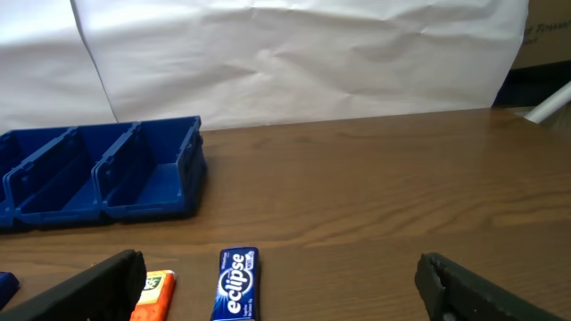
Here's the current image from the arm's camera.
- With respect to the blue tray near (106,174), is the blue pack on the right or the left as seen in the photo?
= right
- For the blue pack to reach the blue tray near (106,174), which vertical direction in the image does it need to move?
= up
